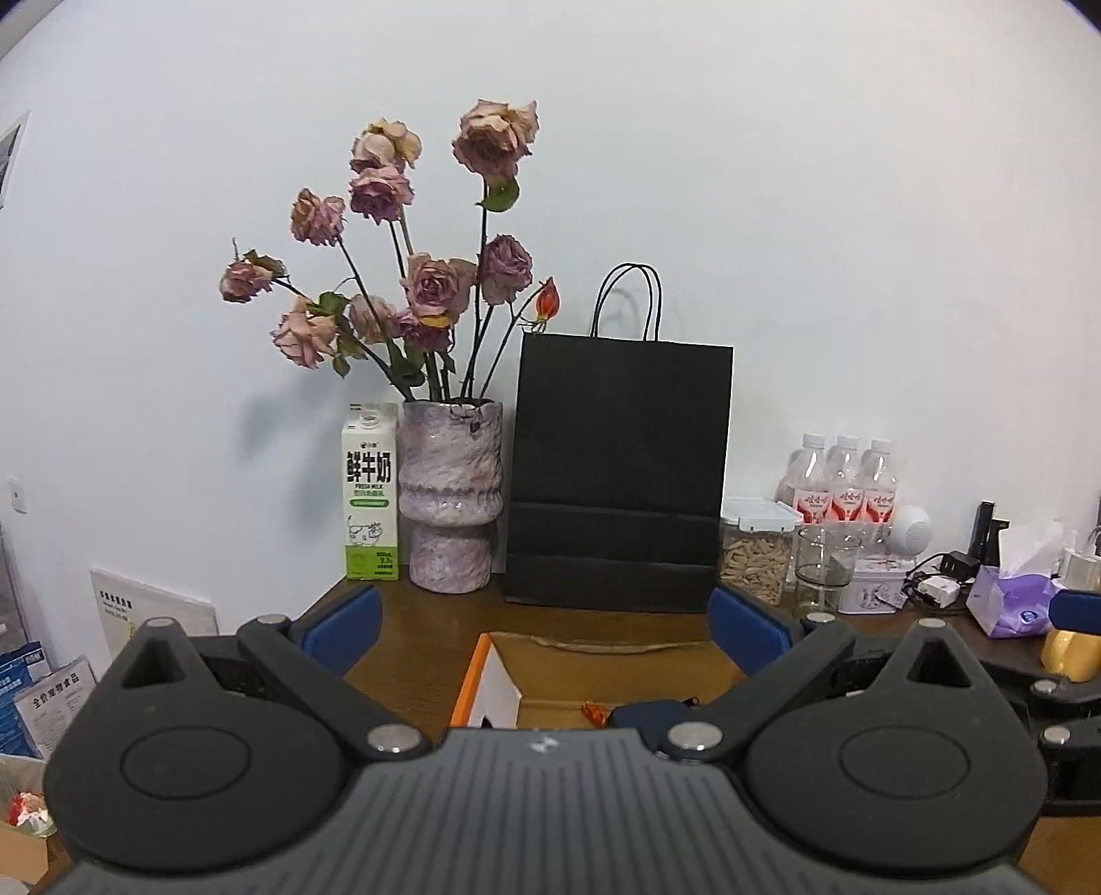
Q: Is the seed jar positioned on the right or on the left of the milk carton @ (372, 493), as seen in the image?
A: right
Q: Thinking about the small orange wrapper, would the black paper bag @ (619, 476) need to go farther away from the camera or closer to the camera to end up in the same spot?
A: closer
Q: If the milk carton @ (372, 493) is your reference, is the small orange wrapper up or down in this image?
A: down
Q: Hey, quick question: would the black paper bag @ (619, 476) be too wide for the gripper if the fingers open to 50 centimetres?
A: Nope.
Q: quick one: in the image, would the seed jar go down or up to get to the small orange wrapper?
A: down
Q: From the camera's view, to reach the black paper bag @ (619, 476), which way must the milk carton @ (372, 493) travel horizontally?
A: right
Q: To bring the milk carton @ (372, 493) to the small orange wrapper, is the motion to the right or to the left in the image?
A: right
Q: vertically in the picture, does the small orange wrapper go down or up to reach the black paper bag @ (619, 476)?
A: up
